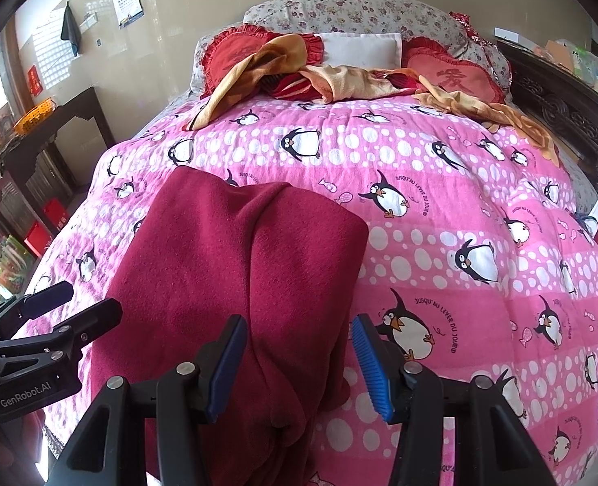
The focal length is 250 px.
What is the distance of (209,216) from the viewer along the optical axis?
7.14 inches

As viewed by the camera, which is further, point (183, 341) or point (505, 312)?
point (505, 312)

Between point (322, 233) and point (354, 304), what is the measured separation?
2.79 inches

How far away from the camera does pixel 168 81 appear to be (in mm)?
1087

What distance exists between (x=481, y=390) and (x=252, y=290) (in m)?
0.131

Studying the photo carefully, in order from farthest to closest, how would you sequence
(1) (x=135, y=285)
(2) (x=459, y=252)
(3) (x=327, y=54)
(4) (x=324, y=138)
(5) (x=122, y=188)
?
(3) (x=327, y=54)
(5) (x=122, y=188)
(4) (x=324, y=138)
(2) (x=459, y=252)
(1) (x=135, y=285)

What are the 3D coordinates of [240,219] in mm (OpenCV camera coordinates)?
(-41, -16, 173)

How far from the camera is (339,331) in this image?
13.9cm

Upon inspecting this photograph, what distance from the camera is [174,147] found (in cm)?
34.7

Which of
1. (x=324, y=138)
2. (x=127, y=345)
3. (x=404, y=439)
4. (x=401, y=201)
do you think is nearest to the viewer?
(x=404, y=439)

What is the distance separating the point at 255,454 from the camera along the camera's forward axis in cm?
8.9

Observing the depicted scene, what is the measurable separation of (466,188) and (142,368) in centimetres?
34.3

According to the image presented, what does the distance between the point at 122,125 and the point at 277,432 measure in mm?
1939

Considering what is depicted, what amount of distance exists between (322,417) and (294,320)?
0.081m

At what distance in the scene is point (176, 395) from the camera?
0.191ft

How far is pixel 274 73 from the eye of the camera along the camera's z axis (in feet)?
1.179

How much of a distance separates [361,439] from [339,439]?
0.015 meters

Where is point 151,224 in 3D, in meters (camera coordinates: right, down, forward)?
(-0.126, -0.017, 0.186)

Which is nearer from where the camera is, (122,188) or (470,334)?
(470,334)

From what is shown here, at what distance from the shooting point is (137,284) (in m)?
0.156

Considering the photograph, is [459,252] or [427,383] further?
[459,252]

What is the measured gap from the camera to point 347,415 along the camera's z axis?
141 millimetres

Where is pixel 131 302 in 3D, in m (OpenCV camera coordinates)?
(-0.122, 0.041, 0.148)
